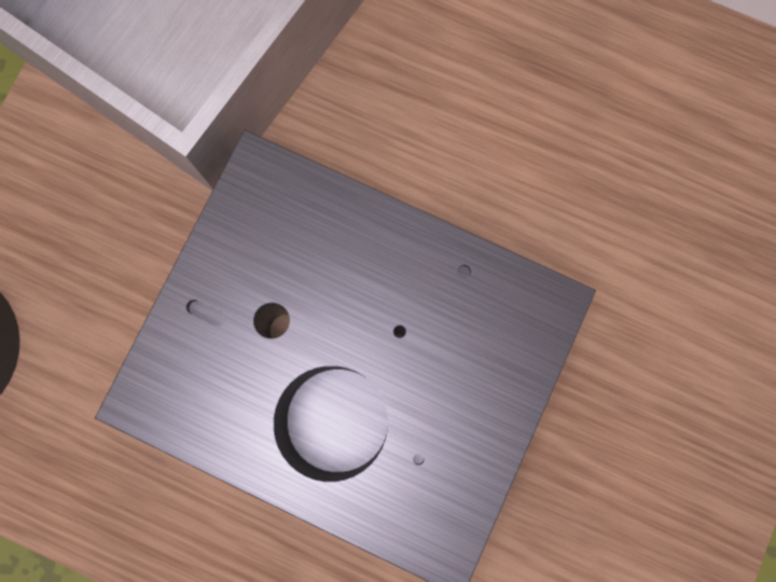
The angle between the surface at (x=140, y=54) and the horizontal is 0°.
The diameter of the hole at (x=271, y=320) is 1.4 cm.
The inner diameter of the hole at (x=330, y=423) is 4.4 cm.
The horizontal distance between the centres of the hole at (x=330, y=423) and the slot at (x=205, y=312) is 6.4 cm.
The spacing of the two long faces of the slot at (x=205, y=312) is 0.6 cm.
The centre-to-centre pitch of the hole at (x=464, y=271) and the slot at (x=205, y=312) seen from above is 10.1 cm.
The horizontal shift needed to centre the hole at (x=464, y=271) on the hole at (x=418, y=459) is 7.4 cm.
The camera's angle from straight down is 8°.
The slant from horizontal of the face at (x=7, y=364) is 90°.
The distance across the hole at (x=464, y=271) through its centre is 0.5 cm.
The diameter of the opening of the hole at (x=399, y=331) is 0.5 cm.
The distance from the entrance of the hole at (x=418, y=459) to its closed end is 0.6 cm.
